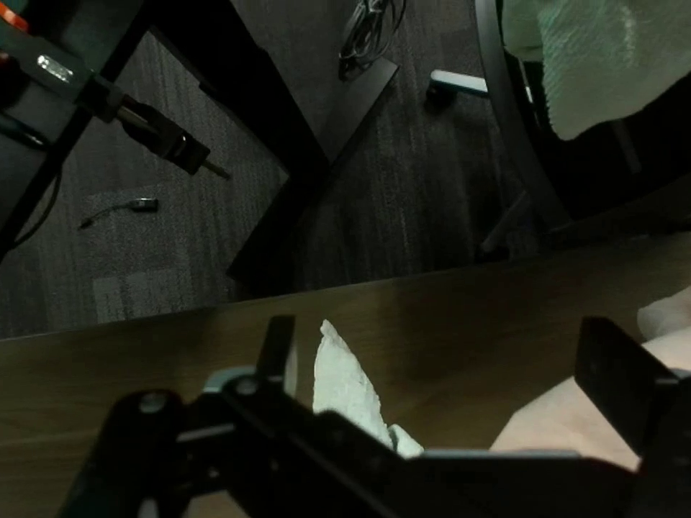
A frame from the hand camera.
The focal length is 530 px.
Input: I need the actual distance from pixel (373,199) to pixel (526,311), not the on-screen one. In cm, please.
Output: 77 centimeters.
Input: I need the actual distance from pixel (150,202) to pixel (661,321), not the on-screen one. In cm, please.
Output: 122 centimeters.
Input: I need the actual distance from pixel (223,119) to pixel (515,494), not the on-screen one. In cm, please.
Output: 132 centimeters.
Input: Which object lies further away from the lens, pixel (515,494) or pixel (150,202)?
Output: Pixel (150,202).
